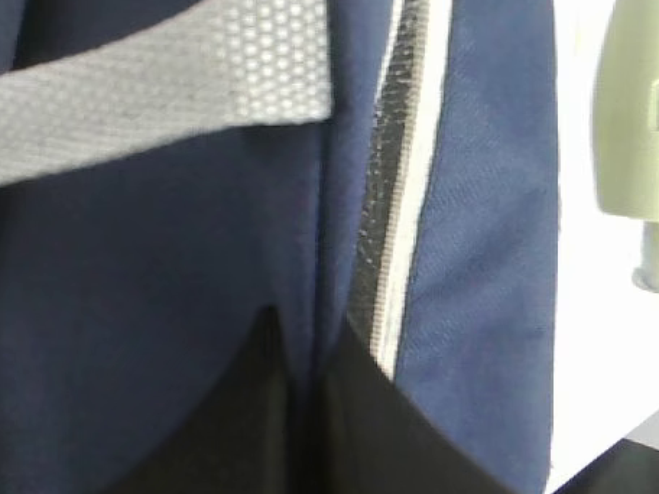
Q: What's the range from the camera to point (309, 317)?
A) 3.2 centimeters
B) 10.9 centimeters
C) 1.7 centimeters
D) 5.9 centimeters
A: B)
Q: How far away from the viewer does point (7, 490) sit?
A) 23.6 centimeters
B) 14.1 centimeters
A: B)
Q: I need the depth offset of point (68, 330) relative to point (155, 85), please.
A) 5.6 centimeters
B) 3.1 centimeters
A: B)
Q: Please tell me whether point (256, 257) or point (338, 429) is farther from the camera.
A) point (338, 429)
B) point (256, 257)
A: B)
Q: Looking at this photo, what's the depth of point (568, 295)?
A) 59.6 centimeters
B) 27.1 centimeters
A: A)
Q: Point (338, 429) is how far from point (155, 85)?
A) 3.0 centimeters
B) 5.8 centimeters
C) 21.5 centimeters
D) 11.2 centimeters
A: B)
